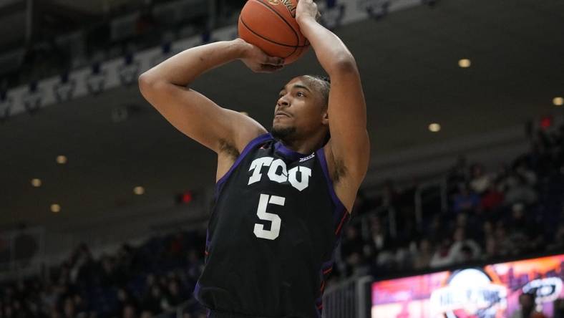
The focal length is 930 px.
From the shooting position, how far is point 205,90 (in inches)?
609

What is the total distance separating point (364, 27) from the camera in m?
13.0

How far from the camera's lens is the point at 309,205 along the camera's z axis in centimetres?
326

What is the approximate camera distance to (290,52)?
144 inches

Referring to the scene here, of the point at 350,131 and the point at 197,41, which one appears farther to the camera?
the point at 197,41

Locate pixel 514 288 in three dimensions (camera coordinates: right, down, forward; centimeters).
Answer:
(255, 141, 1020)

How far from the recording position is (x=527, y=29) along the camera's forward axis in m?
13.1

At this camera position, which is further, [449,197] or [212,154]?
[212,154]

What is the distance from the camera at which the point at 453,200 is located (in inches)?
595

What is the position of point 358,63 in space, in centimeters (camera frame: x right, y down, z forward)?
(119, -147, 1435)

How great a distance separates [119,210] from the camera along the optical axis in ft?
76.7

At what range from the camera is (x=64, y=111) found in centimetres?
1656

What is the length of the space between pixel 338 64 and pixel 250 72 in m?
11.3

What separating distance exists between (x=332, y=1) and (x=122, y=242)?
1086 cm

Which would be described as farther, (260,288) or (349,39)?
(349,39)

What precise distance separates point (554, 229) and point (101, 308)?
335 inches

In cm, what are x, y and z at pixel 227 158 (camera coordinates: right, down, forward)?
(-21, 0, 351)

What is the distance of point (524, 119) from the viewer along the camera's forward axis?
680 inches

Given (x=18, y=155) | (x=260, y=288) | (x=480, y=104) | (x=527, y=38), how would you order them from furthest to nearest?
1. (x=18, y=155)
2. (x=480, y=104)
3. (x=527, y=38)
4. (x=260, y=288)

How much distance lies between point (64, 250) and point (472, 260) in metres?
16.0

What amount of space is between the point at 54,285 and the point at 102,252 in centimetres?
219

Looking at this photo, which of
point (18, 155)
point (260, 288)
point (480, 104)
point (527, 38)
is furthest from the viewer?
point (18, 155)

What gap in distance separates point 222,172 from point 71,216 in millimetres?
21186
